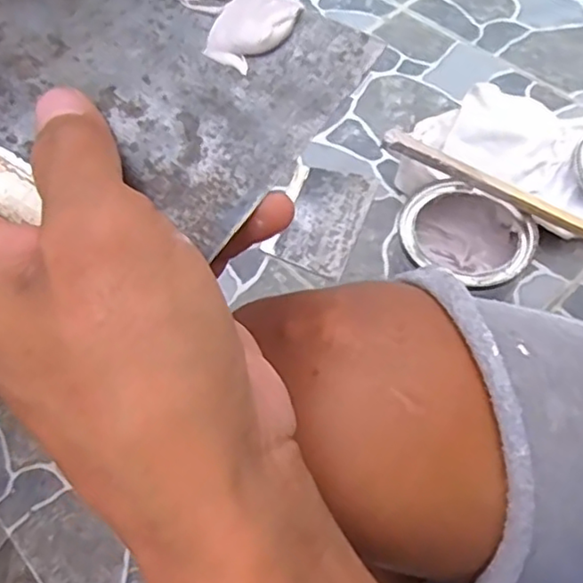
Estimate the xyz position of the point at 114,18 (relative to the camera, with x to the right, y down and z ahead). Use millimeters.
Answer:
(-53, -81, 183)

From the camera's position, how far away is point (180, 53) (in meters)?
0.18

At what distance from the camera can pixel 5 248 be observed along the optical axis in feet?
0.47

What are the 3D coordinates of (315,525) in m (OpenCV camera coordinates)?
(0.005, 0.055, 0.154)

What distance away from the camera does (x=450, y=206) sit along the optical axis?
54.6 centimetres

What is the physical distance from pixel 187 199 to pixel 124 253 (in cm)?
4.1

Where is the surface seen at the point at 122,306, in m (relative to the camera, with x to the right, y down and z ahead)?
(-0.034, 0.003, 0.126)

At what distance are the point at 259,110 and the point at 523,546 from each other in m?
0.17

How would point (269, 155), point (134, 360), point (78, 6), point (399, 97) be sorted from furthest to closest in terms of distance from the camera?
1. point (399, 97)
2. point (78, 6)
3. point (269, 155)
4. point (134, 360)

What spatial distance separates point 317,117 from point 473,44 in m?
0.72

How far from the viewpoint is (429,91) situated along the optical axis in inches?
29.67

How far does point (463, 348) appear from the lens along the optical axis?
0.735ft

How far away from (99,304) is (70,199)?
24 mm

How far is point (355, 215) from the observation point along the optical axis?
2.177ft

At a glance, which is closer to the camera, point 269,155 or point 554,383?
point 269,155

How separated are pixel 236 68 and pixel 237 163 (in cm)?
2.9

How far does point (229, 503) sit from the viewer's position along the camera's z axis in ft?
0.43

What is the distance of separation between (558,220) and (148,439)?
0.46 metres

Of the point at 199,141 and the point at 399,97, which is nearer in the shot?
the point at 199,141

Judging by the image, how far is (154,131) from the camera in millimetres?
171

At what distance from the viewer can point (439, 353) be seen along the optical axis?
0.719 feet

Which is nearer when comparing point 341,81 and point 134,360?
point 134,360

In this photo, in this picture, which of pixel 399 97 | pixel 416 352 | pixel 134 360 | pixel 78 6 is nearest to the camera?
pixel 134 360
